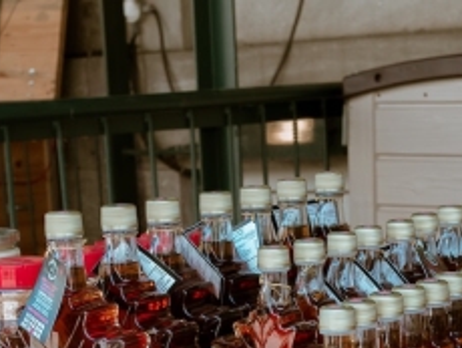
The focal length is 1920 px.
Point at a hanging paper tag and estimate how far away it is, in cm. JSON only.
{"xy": [45, 300], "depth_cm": 160.2}
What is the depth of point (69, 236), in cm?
161.3
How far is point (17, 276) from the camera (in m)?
1.688
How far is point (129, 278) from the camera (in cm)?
168.5
